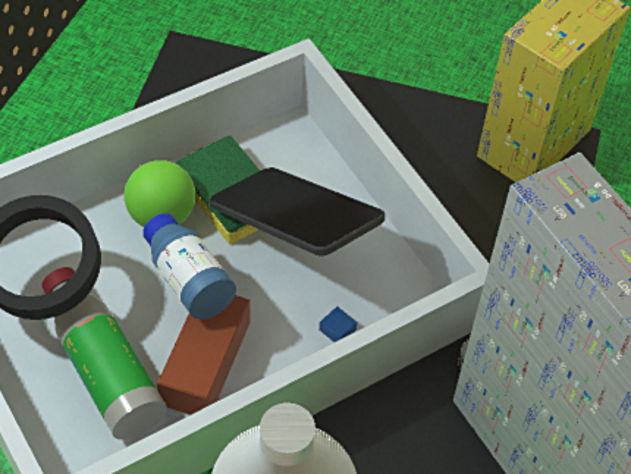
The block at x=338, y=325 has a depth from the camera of 1084mm.
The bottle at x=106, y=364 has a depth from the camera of 1017mm.
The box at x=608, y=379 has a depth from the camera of 821mm.
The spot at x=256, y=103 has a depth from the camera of 1200mm.
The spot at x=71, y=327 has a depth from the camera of 1040mm.
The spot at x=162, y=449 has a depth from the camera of 953mm.
